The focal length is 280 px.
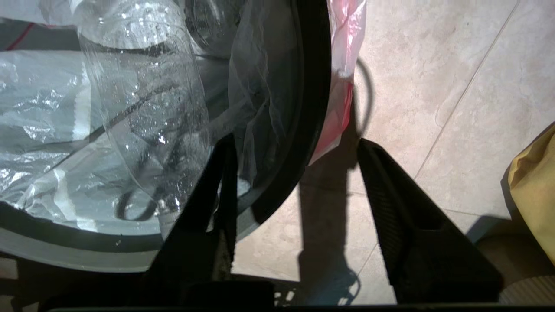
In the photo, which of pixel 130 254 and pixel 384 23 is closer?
pixel 130 254

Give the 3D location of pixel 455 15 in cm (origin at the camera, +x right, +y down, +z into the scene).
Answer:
(23.6, -18.6, 36.6)

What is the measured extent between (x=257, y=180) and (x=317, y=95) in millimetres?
53

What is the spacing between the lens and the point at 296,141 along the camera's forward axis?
4.95 inches

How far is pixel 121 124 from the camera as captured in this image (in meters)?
0.154

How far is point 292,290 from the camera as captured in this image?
26.36 inches

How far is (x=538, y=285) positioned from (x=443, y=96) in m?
0.382

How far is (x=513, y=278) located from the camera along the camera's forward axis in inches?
20.19

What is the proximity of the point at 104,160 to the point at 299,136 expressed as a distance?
11.4cm

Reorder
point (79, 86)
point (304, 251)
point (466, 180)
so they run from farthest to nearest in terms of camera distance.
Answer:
point (304, 251) → point (466, 180) → point (79, 86)

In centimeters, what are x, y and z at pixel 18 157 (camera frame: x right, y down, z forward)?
(-14.2, 0.1, 15.2)

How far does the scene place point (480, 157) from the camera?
48.6 centimetres

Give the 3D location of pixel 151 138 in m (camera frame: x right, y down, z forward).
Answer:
(-0.070, -0.010, 0.156)

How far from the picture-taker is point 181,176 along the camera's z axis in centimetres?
15.5

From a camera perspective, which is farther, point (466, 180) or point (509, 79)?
point (466, 180)

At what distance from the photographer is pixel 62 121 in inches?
6.09

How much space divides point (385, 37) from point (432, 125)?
169mm

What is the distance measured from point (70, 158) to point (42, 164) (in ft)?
0.047

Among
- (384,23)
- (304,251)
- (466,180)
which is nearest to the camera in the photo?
(384,23)

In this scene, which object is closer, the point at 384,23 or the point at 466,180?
the point at 384,23

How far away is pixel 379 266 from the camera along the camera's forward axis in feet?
2.081

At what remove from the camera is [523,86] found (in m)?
0.420

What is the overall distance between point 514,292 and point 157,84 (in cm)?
67.0
